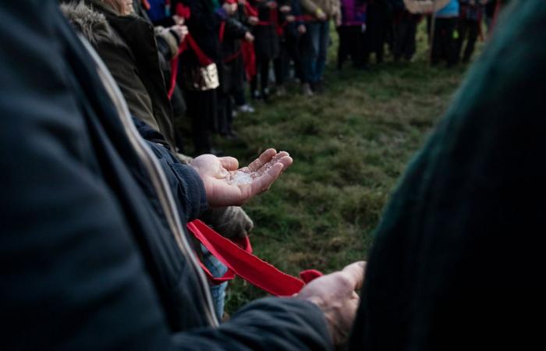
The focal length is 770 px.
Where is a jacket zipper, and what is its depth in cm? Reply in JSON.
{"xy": [156, 180], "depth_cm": 108.3}
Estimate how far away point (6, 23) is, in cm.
95.0
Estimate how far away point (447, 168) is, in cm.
98.1
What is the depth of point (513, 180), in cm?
95.7
